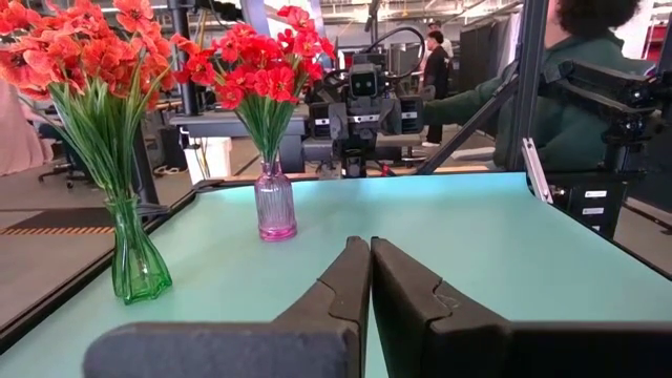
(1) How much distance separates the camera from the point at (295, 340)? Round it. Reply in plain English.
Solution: The camera is 3 cm from the point at (295, 340).
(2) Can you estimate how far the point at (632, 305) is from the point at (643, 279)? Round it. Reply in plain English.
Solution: It comes to 7 cm.
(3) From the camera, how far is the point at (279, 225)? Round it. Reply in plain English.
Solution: Looks like 55 cm.
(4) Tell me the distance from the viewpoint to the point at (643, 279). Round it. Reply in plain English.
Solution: It's 41 cm away.
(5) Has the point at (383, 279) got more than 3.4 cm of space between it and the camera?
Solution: yes
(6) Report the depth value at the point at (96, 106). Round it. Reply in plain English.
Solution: The camera is 35 cm from the point at (96, 106).
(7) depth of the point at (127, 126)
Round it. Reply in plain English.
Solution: That's 37 cm.
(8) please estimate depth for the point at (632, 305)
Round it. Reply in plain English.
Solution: 37 cm or so.
